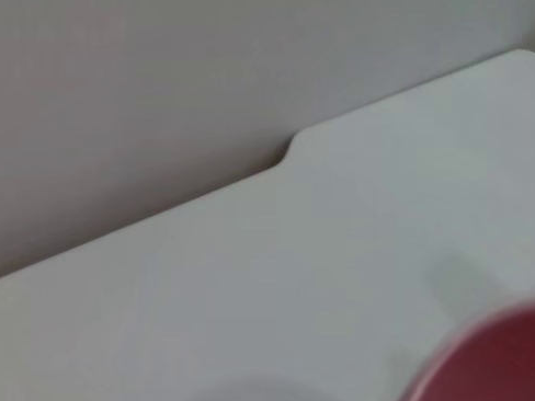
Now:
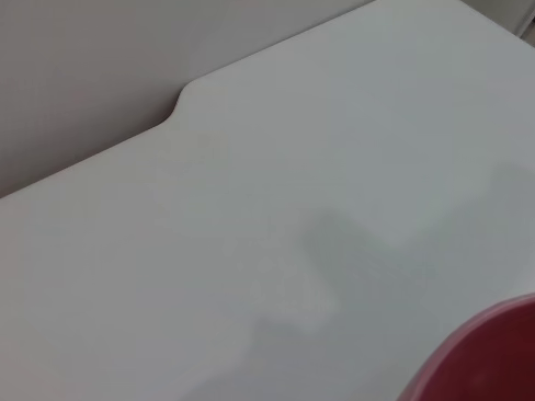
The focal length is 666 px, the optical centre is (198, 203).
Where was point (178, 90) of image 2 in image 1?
[287, 138]
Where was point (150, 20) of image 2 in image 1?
[274, 73]
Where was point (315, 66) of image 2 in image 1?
[417, 123]
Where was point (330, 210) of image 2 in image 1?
[433, 261]
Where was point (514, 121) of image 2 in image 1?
out of view
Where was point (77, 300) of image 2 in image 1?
[198, 324]
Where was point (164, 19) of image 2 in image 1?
[286, 73]
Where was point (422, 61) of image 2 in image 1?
[522, 125]
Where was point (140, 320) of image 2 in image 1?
[255, 347]
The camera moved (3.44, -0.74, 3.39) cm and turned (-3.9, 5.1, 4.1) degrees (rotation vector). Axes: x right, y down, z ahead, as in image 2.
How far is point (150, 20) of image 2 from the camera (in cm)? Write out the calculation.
In image 1: (274, 73)
Lens distortion: small
Corrected for the turn = (274, 73) rotated by (3.9, -5.1, -4.1) degrees = (204, 23)
Shift in x = 204 - 150 = 54 px
Pixels from centre = 204 - 198 = 6 px
Depth = (focal length × move right - pixels from centre × move ahead) / shift = (666 × 3.44 - 6 × 3.39) / 54 = (2291.04 - 20.34) / 54 = 2270.7 / 54 = 42.0 cm
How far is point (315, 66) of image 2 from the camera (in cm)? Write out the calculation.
In image 1: (417, 123)
Lens distortion: small
Corrected for the turn = (417, 123) rotated by (3.9, -5.1, -4.1) degrees = (347, 66)
Shift in x = 347 - 315 = 32 px
Pixels from centre = 347 - 198 = 149 px
Depth = (focal length × move right - pixels from centre × move ahead) / shift = (666 × 3.44 - 149 × 3.39) / 32 = (2291.04 - 505.11) / 32 = 1785.93 / 32 = 55.8 cm
